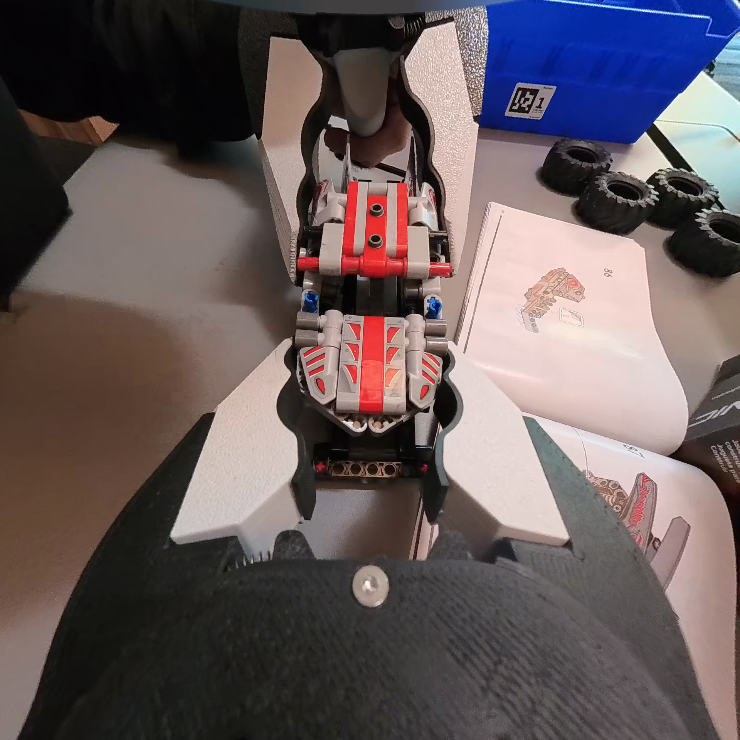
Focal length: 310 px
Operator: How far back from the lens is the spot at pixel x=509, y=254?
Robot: 9.7 inches.
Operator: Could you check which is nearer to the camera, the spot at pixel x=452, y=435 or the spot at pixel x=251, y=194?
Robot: The spot at pixel x=452, y=435.
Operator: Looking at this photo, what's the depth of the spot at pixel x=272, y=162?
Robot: 5.5 inches.
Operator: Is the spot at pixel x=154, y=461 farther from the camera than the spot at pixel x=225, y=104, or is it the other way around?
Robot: The spot at pixel x=225, y=104.
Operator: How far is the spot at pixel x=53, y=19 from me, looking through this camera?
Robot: 8.6 inches.
